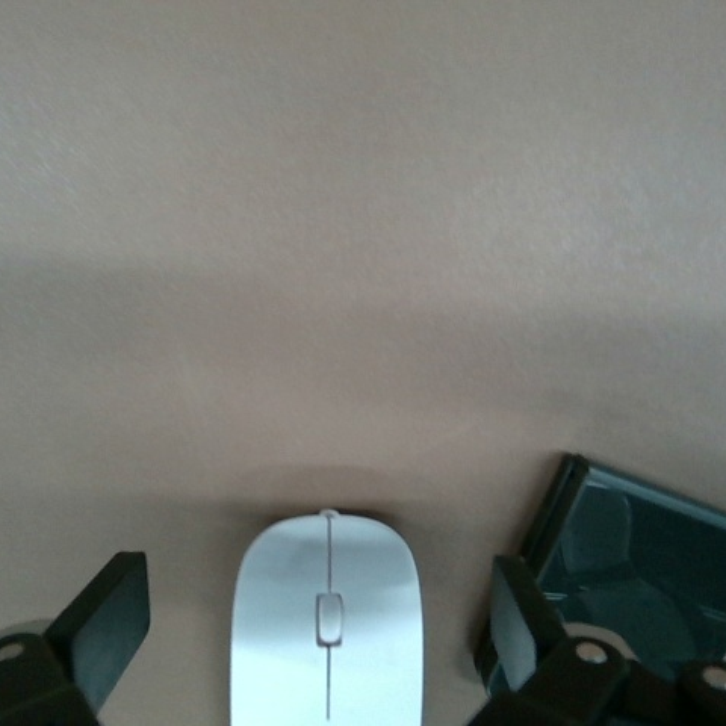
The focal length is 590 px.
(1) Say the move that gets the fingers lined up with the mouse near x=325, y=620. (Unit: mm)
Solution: 1mm to the right, 10mm down
